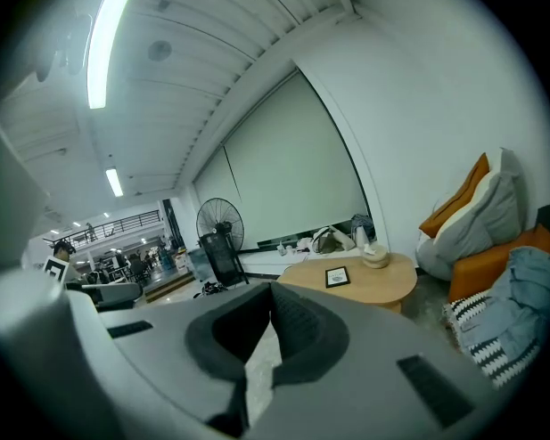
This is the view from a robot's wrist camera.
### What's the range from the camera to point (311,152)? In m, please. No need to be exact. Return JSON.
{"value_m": 1.4}

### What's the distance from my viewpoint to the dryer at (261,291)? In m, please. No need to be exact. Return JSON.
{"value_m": null}

